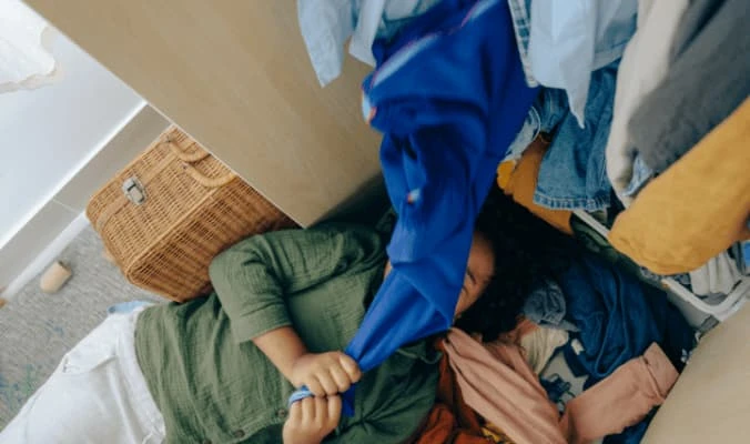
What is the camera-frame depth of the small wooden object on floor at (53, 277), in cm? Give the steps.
Edge pixels: (66, 264), (43, 291)
Actual span across the view ≈ 8.9 cm
Span in the image = sqrt((66 - 43)^2 + (291 - 264)^2) = 35 px
Focal length ≈ 550 px
Depth = focal length * actual span / span in the image = 550 * 8.9 / 35 = 139.9 cm
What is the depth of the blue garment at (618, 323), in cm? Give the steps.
Edge pixels: (566, 318), (685, 318)
Actual span across the view ≈ 21.8 cm
Span in the image = 685 - 566 = 119 px
Depth = focal length * actual span / span in the image = 550 * 21.8 / 119 = 100.8 cm
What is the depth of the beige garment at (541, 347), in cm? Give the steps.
Edge pixels: (567, 331), (533, 371)
Actual span across the view ≈ 10.1 cm
Span in the image = sqrt((567 - 533)^2 + (371 - 331)^2) = 52 px
Depth = focal length * actual span / span in the image = 550 * 10.1 / 52 = 106.8 cm
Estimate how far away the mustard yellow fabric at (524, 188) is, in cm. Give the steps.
Edge pixels: (537, 137), (570, 233)
Actual span across the view ≈ 14.6 cm
Span in the image = sqrt((570 - 537)^2 + (233 - 137)^2) = 102 px
Depth = focal length * actual span / span in the image = 550 * 14.6 / 102 = 78.7 cm
